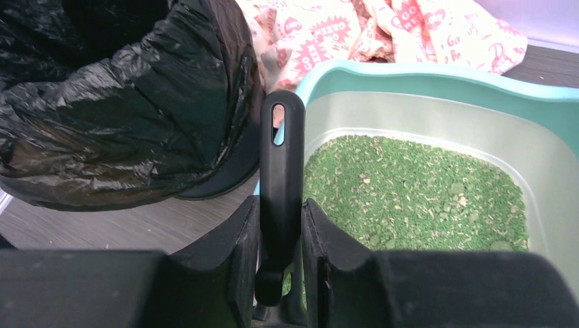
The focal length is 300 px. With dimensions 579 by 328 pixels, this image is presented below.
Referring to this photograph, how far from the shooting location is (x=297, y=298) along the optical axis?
14.4 centimetres

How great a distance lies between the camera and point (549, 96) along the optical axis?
0.807 ft

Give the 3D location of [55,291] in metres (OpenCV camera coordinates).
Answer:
(-0.025, 0.013, 0.031)

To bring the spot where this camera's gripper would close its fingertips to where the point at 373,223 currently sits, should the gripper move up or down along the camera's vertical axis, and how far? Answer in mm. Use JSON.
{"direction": "down", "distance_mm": 53}

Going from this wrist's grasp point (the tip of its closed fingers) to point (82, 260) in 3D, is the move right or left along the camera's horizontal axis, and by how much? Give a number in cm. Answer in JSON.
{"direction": "left", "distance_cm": 2.0}

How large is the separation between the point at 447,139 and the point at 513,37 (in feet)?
0.542

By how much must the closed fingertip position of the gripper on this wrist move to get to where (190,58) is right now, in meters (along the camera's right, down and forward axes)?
(-0.069, -0.101, 0.075)

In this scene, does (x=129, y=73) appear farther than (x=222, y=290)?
Yes

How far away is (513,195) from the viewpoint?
0.359 meters

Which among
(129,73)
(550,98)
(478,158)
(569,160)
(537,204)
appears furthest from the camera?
(478,158)

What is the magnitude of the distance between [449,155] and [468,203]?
6.8 cm

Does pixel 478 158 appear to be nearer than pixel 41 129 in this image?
No

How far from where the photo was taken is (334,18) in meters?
0.438

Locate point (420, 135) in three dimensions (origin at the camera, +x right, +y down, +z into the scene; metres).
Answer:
(0.184, -0.044, 0.401)

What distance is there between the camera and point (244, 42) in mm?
286

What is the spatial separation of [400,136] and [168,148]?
0.306 metres

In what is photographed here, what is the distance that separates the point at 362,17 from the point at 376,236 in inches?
12.41

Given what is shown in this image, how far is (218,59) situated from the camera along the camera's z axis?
0.242m

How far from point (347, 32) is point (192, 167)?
314mm

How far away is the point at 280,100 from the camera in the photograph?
0.433 ft

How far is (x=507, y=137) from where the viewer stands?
1.111ft

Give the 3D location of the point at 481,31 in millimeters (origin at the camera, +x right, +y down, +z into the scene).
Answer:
(254, -177, 379)

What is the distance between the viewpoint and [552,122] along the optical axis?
282mm

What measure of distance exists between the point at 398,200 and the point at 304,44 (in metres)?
0.240

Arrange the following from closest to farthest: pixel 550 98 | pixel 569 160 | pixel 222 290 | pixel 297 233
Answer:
pixel 222 290
pixel 297 233
pixel 550 98
pixel 569 160

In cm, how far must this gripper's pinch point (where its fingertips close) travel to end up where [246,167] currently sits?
28.0

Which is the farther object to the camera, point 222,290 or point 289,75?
point 289,75
